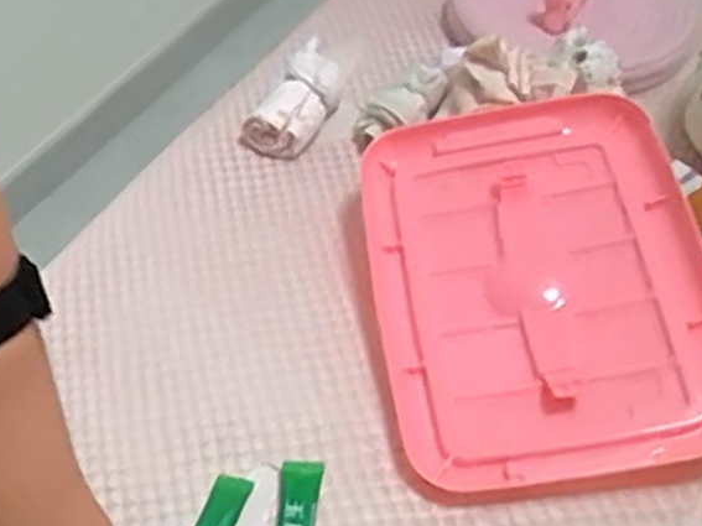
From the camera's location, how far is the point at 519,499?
529mm

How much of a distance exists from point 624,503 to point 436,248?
0.196 metres

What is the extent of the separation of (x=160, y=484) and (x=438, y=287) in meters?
0.210

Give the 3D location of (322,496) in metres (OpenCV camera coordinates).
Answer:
(-0.016, 0.133, 0.539)

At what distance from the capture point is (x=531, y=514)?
533mm

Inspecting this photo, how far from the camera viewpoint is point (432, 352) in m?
0.582

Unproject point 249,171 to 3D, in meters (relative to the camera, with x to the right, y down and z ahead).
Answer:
(-0.078, -0.070, 0.726)

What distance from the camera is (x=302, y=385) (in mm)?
593

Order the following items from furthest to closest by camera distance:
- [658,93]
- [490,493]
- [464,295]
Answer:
[658,93] > [464,295] > [490,493]

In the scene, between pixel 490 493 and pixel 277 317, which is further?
pixel 277 317

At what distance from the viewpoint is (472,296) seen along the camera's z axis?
0.605 meters

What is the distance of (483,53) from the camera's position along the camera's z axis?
0.673m

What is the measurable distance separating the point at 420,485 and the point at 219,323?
0.594ft

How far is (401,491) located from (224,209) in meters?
0.270

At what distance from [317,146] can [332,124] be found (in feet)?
0.105

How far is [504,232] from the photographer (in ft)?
2.058

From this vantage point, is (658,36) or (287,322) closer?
(287,322)

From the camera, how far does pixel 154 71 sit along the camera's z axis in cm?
194.1

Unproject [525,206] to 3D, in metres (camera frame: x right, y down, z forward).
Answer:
(0.115, -0.038, 0.631)

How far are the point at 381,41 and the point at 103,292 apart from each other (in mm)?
350

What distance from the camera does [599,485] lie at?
0.523m

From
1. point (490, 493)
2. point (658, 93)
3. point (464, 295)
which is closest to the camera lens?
point (490, 493)

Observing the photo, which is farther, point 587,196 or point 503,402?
point 587,196
